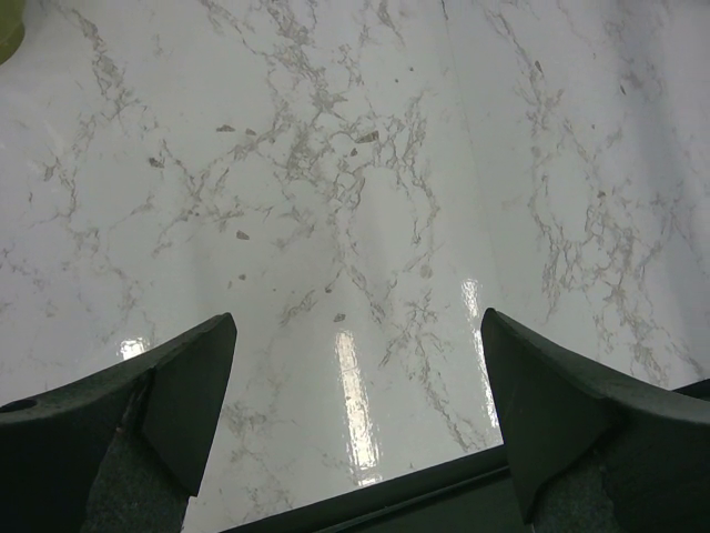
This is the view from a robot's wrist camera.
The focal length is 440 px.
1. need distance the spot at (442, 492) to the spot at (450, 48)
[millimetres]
My estimate is 431 millimetres.
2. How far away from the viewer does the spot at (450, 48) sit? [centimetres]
It's roughly 45.2 centimetres from the lens.
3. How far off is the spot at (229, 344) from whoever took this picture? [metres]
0.142 metres or so.
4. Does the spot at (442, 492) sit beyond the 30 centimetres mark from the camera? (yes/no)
yes
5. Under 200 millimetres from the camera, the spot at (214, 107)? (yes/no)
no
